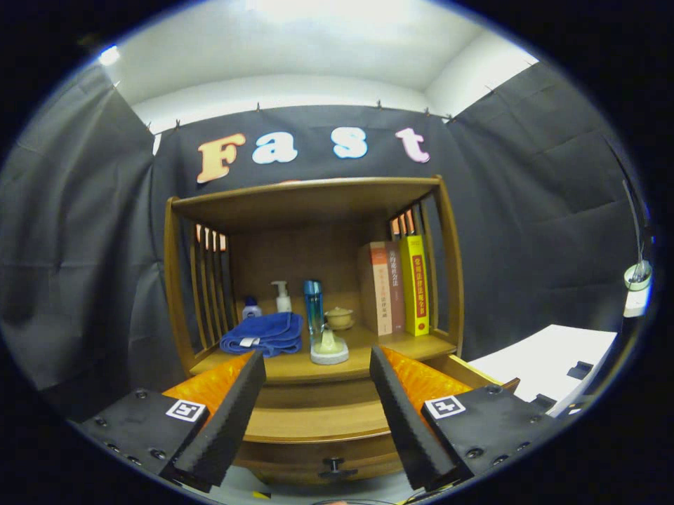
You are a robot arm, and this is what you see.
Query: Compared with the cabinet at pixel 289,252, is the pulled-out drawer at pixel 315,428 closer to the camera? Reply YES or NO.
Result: YES
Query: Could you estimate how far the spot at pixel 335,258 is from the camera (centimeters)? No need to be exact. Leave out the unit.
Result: 76
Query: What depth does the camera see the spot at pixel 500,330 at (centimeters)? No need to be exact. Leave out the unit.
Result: 101
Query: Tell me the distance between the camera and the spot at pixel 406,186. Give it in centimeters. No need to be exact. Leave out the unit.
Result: 46
